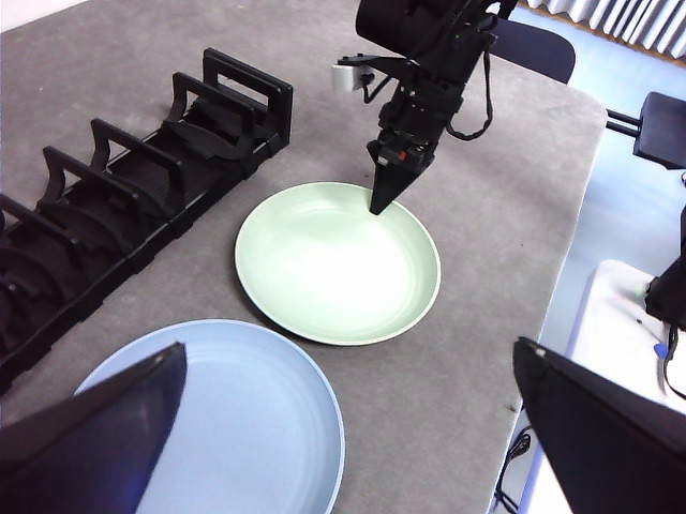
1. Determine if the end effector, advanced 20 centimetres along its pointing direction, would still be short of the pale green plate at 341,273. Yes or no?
Yes.
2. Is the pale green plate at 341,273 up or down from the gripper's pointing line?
Down.
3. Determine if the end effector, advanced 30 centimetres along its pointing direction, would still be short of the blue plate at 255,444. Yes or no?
No.
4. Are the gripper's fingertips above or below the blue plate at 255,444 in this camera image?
Above.
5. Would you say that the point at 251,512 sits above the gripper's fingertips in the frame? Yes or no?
No.
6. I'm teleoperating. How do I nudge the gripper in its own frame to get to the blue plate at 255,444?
0.07 metres to the left / 0.19 metres down / 0.18 metres forward.
